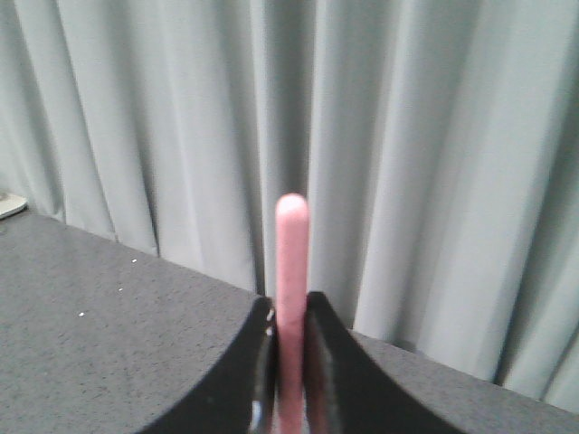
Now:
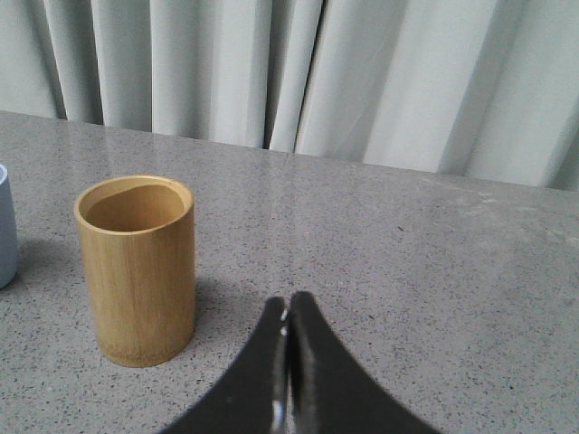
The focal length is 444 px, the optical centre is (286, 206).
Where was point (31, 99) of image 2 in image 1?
[232, 273]
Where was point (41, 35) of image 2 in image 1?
[252, 215]
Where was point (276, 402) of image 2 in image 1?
on the gripper
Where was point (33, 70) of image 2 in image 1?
[240, 248]
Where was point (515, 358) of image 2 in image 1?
out of view
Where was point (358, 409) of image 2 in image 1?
on the gripper
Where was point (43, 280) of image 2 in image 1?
out of view
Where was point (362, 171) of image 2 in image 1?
out of view
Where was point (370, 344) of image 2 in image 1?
out of view
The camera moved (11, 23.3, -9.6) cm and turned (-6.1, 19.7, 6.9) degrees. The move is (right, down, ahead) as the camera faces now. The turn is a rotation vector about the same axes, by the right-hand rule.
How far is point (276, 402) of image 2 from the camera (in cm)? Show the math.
Same point in image 1: it moves with the camera, so can't triangulate
Depth ≈ 6.9 cm
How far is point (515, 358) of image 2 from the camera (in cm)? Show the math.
Same point in image 1: out of view, so can't triangulate
Depth ≈ 39.7 cm
